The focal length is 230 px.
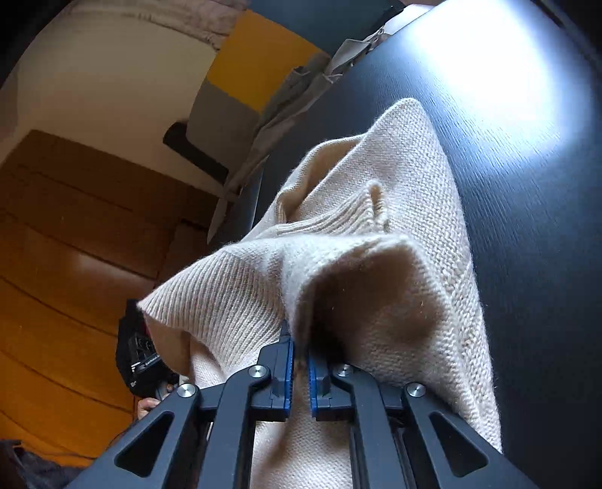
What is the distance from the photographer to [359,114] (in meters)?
0.204

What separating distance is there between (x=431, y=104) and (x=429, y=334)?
16.3 cm

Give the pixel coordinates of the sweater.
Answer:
(376, 241)

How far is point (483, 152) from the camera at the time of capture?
8.7 centimetres

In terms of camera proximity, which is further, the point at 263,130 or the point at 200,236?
the point at 200,236

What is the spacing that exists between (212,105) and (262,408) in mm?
1102

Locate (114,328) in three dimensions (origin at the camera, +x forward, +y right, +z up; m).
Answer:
(0.821, -0.897, -0.337)

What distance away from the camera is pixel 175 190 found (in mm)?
1299

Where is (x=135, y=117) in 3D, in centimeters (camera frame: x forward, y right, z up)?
(91.2, -97.0, 83.6)

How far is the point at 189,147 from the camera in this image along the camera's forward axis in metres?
1.036

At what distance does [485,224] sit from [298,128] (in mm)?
338

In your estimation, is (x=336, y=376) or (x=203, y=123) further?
(x=203, y=123)

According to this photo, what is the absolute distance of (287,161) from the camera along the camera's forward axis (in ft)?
1.078

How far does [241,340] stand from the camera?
0.135 metres

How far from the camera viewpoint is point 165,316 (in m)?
0.131

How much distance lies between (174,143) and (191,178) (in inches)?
13.42

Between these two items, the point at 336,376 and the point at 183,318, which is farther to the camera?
the point at 183,318

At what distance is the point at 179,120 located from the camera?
0.987 meters
